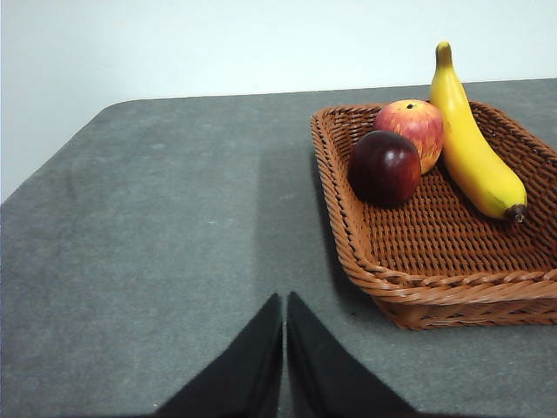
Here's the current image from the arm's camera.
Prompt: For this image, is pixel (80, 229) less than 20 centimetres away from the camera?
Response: No.

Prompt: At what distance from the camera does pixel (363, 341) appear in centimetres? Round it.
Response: About 25 centimetres.

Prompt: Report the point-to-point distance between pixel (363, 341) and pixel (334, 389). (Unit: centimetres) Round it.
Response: About 19 centimetres.

